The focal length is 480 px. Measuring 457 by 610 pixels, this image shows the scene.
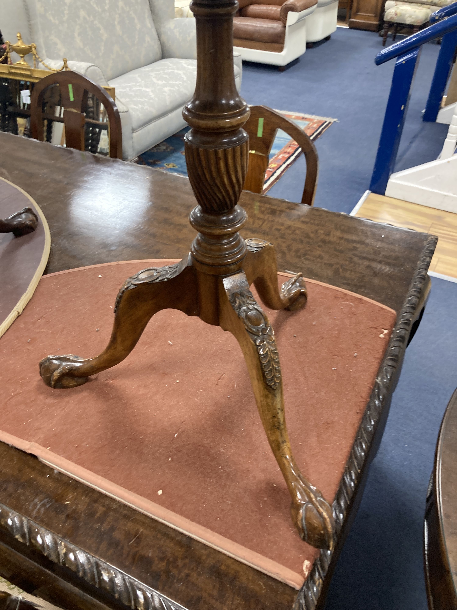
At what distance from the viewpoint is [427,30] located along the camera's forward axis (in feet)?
7.00

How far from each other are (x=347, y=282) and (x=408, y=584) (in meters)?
0.73

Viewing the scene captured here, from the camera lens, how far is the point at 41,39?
252 centimetres

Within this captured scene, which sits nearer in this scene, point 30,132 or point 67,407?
point 67,407

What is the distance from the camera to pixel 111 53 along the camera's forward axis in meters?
2.95

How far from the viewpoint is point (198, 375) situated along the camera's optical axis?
0.71 meters

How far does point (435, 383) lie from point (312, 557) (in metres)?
1.22

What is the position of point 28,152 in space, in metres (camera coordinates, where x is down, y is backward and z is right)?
(-0.40, -1.28, -0.53)

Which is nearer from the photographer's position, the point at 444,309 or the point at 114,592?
the point at 114,592

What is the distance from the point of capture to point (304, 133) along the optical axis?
1.16 meters

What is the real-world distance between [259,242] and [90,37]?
8.72ft

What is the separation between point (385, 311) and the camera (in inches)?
31.6

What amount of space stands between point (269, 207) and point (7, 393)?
26.0 inches

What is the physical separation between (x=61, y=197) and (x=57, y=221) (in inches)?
4.3

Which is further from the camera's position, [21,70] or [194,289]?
[21,70]

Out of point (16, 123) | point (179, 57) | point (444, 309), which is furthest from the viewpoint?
point (179, 57)

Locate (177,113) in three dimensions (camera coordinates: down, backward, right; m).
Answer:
(-1.16, -2.95, -0.31)

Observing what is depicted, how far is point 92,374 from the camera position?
2.32ft

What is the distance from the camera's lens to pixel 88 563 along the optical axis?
19.5 inches

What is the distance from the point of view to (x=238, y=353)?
2.46ft

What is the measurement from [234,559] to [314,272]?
0.54 m

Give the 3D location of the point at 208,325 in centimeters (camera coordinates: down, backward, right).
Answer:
(3, -82, -3)

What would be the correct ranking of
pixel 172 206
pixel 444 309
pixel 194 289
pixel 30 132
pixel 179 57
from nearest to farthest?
pixel 194 289, pixel 172 206, pixel 30 132, pixel 444 309, pixel 179 57
